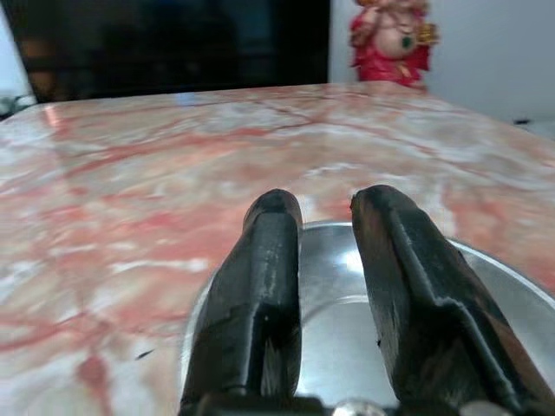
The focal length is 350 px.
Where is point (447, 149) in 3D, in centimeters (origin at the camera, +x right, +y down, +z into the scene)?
(23.6, -7.6, 48.9)

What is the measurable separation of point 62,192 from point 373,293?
41.4 centimetres

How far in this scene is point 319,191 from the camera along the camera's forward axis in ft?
1.249

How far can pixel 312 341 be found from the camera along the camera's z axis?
0.200 meters

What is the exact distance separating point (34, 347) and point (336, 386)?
0.588ft

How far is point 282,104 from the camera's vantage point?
761mm

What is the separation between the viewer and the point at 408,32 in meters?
1.170

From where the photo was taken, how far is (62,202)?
0.375 meters

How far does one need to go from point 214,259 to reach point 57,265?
12.6 cm

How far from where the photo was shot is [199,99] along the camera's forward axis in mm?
829

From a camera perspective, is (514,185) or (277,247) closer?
(277,247)

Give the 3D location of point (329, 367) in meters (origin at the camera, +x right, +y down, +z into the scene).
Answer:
(0.027, 0.087, 0.186)

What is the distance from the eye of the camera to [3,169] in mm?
455

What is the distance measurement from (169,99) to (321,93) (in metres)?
0.367

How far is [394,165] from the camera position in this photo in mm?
442

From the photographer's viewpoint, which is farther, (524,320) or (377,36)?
(377,36)

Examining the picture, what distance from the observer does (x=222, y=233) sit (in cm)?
31.4

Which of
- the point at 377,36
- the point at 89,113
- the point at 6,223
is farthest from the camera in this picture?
the point at 377,36

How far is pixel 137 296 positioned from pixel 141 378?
0.224 feet

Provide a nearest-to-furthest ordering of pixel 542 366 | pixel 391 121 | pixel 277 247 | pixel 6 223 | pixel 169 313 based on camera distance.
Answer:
pixel 277 247
pixel 542 366
pixel 169 313
pixel 6 223
pixel 391 121

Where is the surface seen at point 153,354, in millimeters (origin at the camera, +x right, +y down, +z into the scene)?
(-73, 88, 204)

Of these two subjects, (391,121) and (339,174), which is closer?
(339,174)

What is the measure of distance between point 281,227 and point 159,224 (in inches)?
11.05
